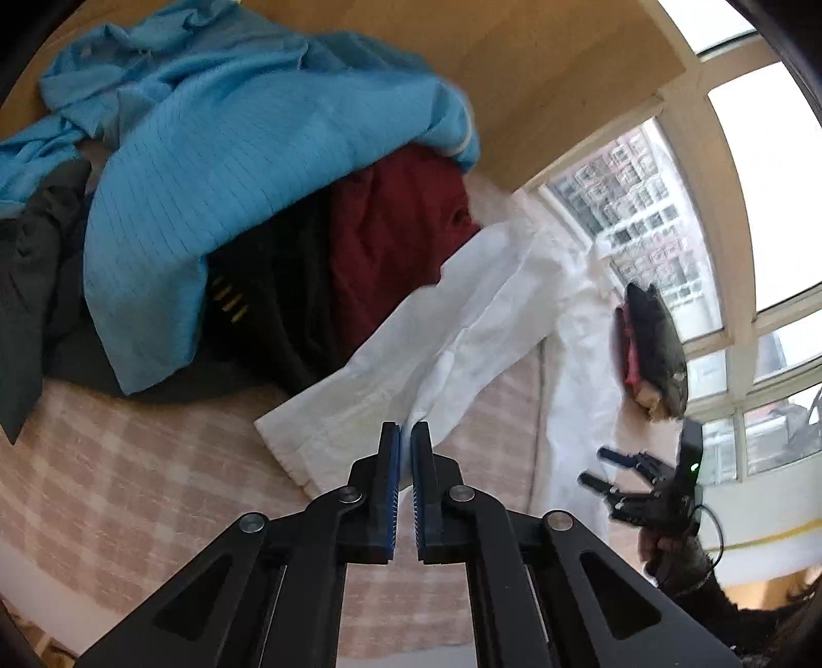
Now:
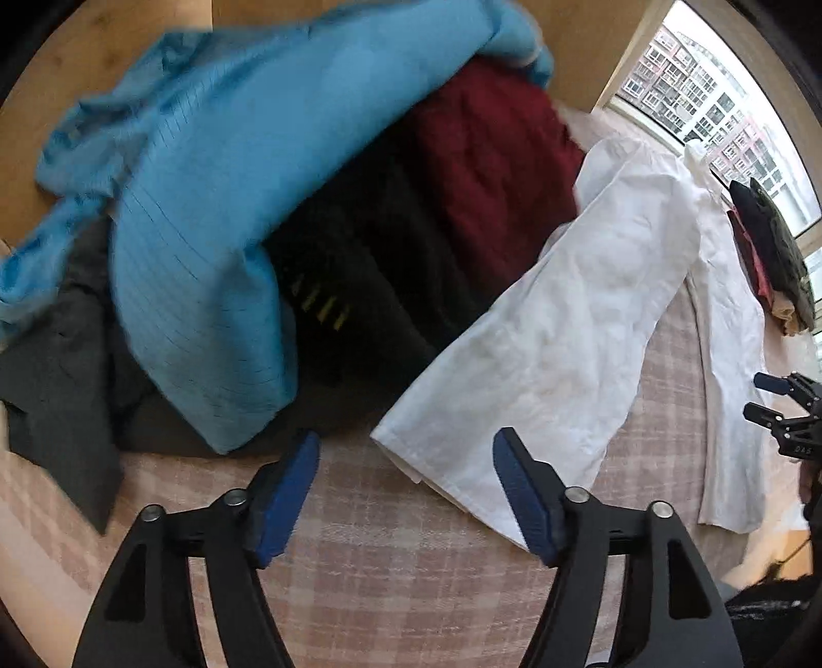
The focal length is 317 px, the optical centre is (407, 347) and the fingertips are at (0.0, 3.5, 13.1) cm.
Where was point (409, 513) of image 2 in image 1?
[256, 477]
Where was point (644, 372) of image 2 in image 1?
[476, 419]
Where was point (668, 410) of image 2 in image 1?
[493, 454]
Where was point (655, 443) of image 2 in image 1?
[474, 478]
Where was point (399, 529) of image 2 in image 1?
[247, 489]
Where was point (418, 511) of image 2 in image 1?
[263, 477]
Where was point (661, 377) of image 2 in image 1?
[492, 427]
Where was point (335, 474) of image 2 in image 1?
[206, 432]
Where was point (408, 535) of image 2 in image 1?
[253, 495]
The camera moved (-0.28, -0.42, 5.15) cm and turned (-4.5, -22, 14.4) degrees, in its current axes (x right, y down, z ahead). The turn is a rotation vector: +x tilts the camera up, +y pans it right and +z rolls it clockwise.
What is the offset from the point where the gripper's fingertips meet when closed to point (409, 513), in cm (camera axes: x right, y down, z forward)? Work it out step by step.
In image 1: (256, 477)
Lens distortion: too large to triangulate
Depth ≈ 14.5 cm
Right of the camera ≈ 0.1 cm
Down from the camera ≈ 8.4 cm
From the fingertips = (right, down, depth) - fingertips = (0.1, 8.4, 14.5) - (0.0, 3.5, 13.1) = (0.1, 4.9, 1.4) cm
Between the fingers? no
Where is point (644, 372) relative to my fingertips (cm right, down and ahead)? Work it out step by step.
In image 1: (476, 419)
Lens distortion: too large to triangulate
Depth ≈ 18.5 cm
Right of the camera ≈ 17.5 cm
Down from the camera ≈ 1.8 cm
From the fingertips = (right, down, depth) - fingertips = (17.5, 1.8, 18.5) - (0.0, 3.5, 13.1) = (17.5, -1.7, 5.4) cm
Between the fingers? no
